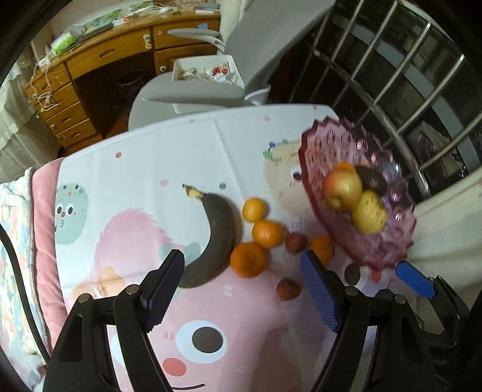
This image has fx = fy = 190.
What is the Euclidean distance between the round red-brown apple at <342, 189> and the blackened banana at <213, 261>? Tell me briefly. I get 20.0 cm.
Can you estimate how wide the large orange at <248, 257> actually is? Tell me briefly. About 4.3 cm, judging by the image.
